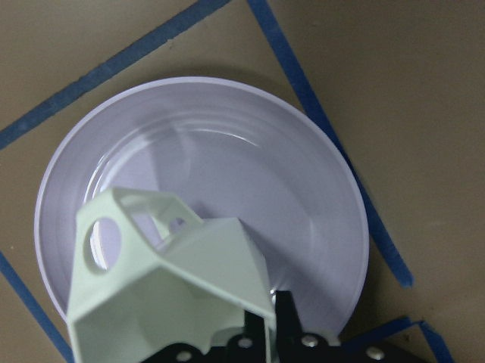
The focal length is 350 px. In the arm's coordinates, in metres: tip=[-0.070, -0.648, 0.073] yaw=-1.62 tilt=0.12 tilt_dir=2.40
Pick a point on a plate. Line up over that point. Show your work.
Plate: at (216, 141)
Where the gripper would land: (271, 250)
Offset right in the picture ≈ -0.035 m
Offset up in the picture ≈ 0.070 m
Picture right, in the arm's axes = (cos(yaw), sin(yaw)) = (cos(-1.62), sin(-1.62)) = (-0.049, -0.999)
Picture up, in the arm's axes = (-sin(yaw), cos(yaw)) = (0.999, -0.049)
Move = offset right × picture right + offset up × picture up = -0.035 × (-0.049, -0.999) + 0.070 × (0.999, -0.049) = (0.072, 0.032) m
Target = tip + move = (-0.070, -0.648) + (0.072, 0.032) = (0.002, -0.616) m
Distance to move = √(0.072² + 0.032²) = 0.079 m
Lined up to begin with (within 0.02 m)? 0.079 ≥ 0.02, so no
